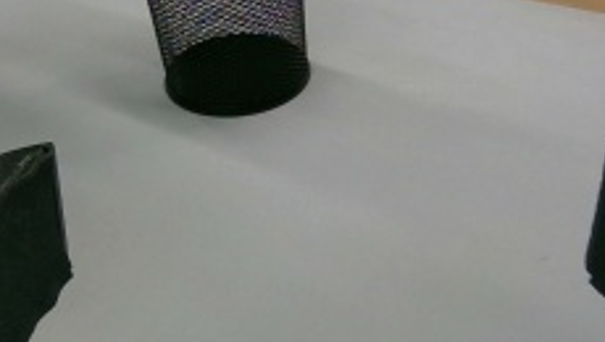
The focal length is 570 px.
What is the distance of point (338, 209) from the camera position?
9.43 inches

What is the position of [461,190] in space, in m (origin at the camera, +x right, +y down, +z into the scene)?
(0.066, 0.008, 0.245)

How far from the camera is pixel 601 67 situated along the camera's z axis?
315 millimetres

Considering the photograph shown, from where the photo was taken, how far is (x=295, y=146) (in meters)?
0.27

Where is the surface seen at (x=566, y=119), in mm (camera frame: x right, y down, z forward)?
(127, -25, 280)

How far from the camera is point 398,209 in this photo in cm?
23.8

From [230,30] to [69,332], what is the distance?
5.83 inches

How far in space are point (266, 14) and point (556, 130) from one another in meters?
0.15

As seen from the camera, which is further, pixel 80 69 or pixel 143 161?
pixel 80 69

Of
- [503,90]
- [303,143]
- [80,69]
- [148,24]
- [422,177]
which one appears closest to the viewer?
[422,177]

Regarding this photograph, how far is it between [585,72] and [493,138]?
84mm

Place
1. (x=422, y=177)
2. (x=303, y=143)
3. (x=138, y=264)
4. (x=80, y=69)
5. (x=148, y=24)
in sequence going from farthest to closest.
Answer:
1. (x=148, y=24)
2. (x=80, y=69)
3. (x=303, y=143)
4. (x=422, y=177)
5. (x=138, y=264)

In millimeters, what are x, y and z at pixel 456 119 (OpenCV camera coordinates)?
(75, -26, 285)

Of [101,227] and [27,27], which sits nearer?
[101,227]

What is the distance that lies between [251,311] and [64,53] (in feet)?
0.80

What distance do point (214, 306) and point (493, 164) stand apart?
0.14 m

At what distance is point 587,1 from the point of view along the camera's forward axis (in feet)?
1.36

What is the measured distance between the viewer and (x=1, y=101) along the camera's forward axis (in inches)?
12.49

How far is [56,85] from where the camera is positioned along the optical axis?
32.8 cm

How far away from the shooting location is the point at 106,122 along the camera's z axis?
0.970 feet

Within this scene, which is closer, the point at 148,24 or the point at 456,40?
the point at 456,40

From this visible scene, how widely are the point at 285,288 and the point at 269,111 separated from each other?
11.4cm

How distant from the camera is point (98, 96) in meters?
0.32
